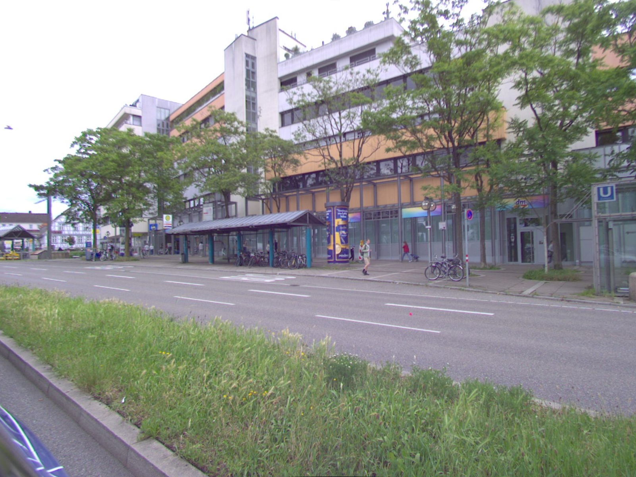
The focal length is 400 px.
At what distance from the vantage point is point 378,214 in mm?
33565

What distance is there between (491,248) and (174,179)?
31.6 metres

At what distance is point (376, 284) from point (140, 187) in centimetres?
3174

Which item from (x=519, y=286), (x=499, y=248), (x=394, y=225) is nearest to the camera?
(x=519, y=286)

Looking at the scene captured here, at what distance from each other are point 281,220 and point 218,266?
8018 mm

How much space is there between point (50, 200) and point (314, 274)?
40179 mm

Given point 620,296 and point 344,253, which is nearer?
point 620,296

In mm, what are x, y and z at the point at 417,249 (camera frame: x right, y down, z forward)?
(7942, 834, 31112)

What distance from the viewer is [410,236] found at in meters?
31.6

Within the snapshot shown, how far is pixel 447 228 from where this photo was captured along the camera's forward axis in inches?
1060

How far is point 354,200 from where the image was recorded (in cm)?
3480

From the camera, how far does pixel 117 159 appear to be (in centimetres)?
3608

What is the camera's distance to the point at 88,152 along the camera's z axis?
1663 inches

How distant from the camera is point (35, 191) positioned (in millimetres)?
42293

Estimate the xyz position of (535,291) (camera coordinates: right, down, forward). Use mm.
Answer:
(7562, 1798, 13447)

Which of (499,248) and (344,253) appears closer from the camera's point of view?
(344,253)

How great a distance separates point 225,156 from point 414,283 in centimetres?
2203

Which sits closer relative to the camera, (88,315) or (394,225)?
(88,315)

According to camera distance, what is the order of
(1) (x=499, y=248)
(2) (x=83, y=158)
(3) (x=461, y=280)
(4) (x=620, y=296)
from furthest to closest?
(2) (x=83, y=158) → (1) (x=499, y=248) → (3) (x=461, y=280) → (4) (x=620, y=296)

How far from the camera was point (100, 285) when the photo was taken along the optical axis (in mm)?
17447

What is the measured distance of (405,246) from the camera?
105ft

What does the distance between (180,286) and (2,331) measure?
10.8m

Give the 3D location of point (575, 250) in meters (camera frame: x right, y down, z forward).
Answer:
(16.41, 0.73, 24.46)
